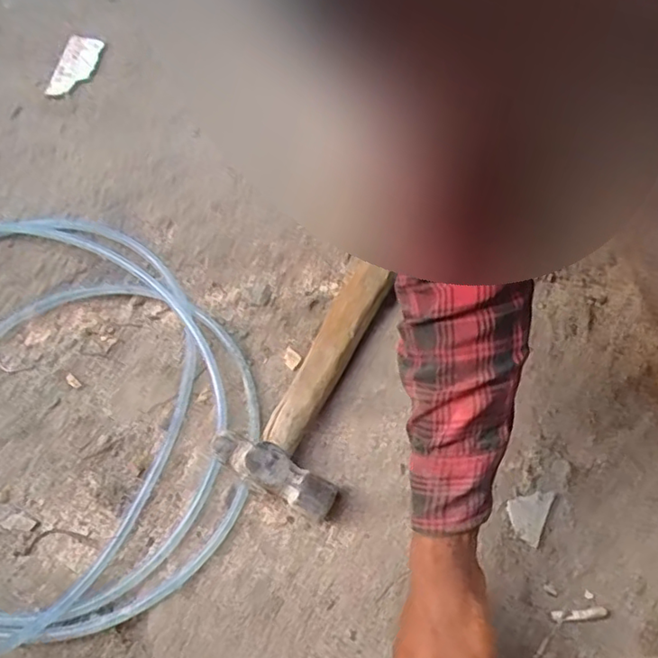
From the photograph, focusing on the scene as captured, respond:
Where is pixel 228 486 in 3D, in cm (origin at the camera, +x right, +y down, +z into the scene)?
(-8.6, 13.5, 52.3)

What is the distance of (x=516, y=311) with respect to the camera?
0.409 meters

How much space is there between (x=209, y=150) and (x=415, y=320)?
0.392 metres

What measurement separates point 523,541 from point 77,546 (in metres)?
0.374

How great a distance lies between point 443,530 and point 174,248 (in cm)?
41.2

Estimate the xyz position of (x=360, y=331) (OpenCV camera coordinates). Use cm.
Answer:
(3.0, 0.2, 58.1)

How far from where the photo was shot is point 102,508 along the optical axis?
522 millimetres

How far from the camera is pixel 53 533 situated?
0.517 meters

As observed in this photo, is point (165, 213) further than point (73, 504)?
Yes

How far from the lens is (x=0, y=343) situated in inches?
24.30

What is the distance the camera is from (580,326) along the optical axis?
24.37 inches

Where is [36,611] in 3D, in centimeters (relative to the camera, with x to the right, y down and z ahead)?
(-23.4, 22.6, 48.8)

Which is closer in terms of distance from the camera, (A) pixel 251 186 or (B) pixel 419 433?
(B) pixel 419 433

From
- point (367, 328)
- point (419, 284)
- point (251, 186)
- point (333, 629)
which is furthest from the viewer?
point (251, 186)

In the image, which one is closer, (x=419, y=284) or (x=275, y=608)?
(x=419, y=284)

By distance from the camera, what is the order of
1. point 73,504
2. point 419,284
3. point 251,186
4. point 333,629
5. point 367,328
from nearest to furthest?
point 419,284 < point 333,629 < point 73,504 < point 367,328 < point 251,186

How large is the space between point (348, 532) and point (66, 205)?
0.446m

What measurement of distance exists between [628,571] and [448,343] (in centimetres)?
28.1

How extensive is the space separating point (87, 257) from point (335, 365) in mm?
292

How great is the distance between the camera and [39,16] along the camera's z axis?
745 millimetres

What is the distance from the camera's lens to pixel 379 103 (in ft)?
2.927

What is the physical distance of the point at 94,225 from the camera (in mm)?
648

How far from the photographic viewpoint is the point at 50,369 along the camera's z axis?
0.600 m
